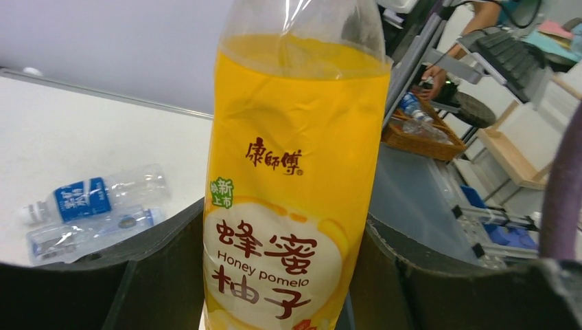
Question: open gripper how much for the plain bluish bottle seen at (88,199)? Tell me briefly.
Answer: 5.9 cm or so.

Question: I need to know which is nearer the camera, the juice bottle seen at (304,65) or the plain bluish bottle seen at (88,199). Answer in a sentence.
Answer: The juice bottle is closer.

